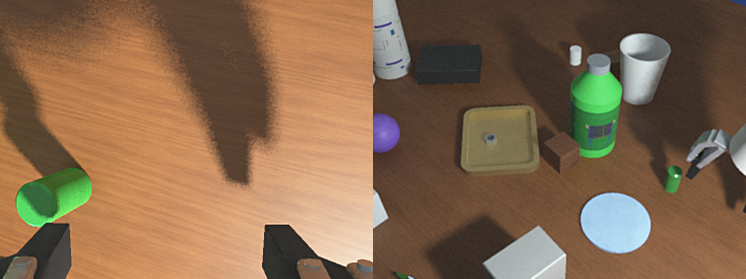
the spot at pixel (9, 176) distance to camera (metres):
0.210
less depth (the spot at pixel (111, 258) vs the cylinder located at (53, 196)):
cylinder located at (53, 196)
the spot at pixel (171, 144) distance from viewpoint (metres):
0.189
